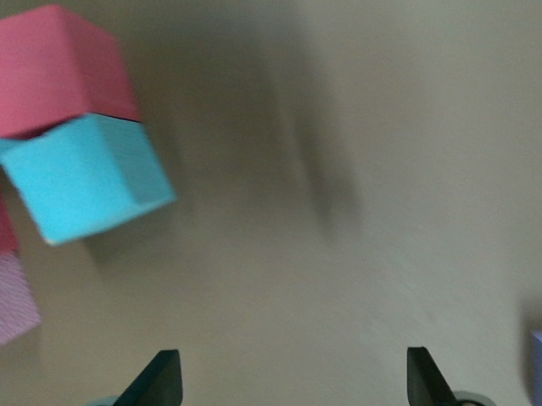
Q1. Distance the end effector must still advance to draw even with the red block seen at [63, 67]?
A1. Approx. 5.8 cm.

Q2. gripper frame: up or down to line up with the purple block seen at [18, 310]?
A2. Down.

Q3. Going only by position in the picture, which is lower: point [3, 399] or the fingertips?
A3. Point [3, 399].

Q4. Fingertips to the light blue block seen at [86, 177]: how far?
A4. Approx. 14.9 cm.

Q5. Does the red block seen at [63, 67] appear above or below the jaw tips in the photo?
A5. Above.

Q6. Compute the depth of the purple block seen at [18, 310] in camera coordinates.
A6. Approx. 27.8 cm.

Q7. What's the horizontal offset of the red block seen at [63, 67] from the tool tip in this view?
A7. Left: 12.7 cm.

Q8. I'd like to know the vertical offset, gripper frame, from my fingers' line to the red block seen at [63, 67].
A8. Up: 13.2 cm.

